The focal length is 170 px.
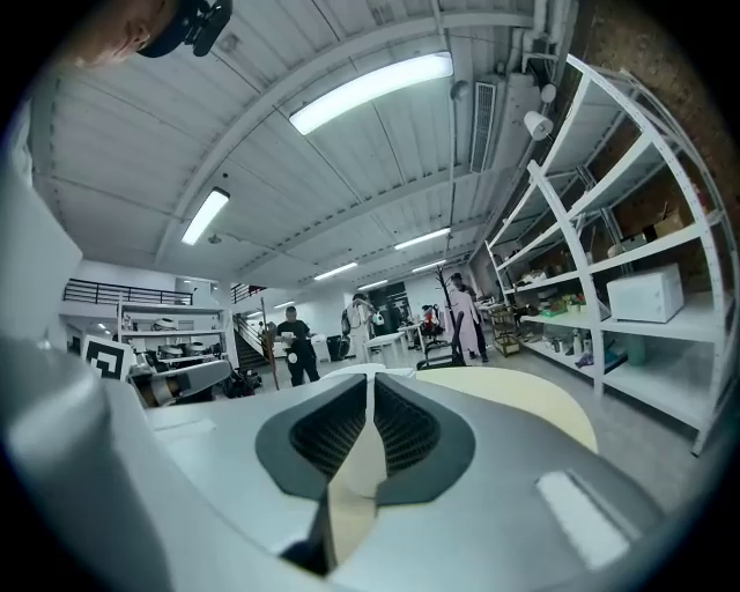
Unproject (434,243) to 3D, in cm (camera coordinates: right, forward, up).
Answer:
(169.9, 445.5, 132.4)

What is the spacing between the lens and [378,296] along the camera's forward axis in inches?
191.89

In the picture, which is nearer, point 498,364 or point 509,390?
point 509,390

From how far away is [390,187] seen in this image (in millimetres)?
2382

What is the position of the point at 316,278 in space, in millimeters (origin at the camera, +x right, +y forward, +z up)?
(-1403, 4374, 375)

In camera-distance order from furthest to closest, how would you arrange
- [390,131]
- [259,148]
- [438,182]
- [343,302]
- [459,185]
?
1. [343,302]
2. [459,185]
3. [438,182]
4. [390,131]
5. [259,148]

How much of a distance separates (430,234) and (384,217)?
1010mm

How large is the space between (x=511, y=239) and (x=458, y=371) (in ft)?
9.921

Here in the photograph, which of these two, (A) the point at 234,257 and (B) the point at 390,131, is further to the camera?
(A) the point at 234,257

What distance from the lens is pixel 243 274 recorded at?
3.566 m

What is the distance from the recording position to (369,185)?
2.260 meters

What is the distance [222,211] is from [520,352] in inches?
194.01

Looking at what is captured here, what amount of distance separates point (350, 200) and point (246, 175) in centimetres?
147.4

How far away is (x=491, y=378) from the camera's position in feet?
1.854

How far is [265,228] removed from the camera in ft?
8.464

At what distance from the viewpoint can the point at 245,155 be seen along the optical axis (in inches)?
51.35

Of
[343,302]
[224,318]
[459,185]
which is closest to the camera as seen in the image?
[459,185]

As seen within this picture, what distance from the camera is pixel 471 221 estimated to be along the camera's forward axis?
3.700 m

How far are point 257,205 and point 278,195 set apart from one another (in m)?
0.348

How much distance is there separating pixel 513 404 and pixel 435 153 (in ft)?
8.493

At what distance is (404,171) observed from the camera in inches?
82.57

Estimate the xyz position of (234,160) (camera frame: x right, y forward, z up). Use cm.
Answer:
(-144.0, 129.3, 139.8)

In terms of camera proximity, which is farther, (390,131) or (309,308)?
(309,308)
